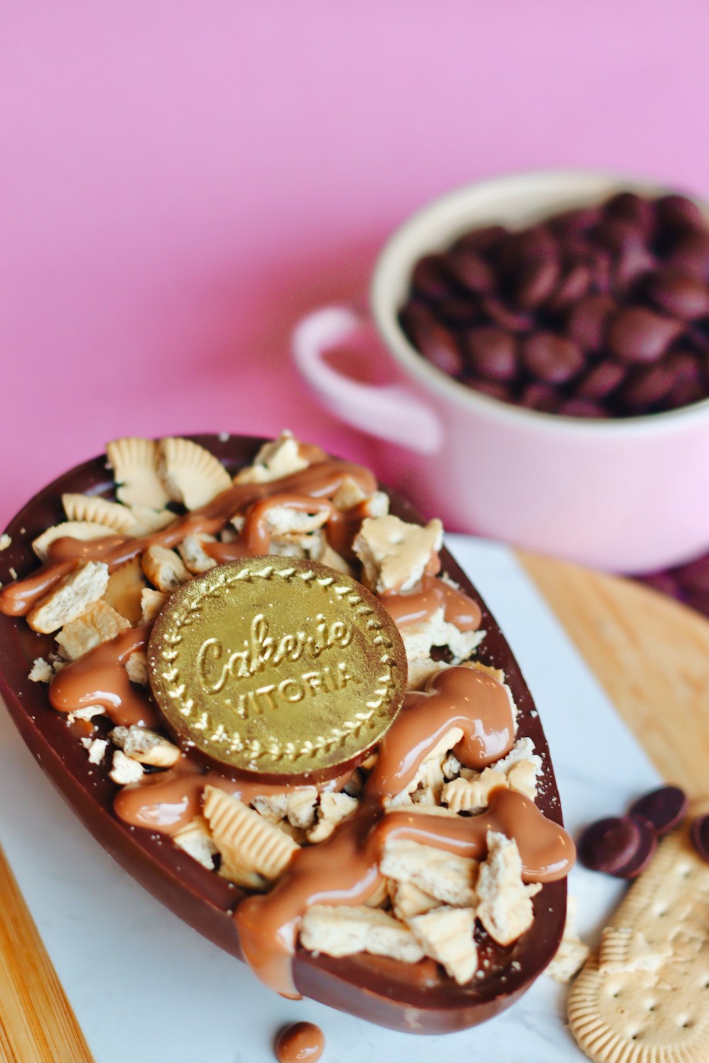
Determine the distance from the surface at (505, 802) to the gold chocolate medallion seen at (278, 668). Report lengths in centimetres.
4.6 centimetres
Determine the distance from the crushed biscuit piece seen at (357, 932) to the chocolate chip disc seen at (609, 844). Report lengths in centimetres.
8.4 centimetres
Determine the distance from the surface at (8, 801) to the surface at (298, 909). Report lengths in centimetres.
8.5 centimetres
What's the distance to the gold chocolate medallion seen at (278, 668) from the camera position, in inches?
11.6 inches
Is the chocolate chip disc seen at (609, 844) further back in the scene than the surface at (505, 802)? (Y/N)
Y
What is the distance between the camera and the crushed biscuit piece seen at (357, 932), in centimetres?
26.7 centimetres
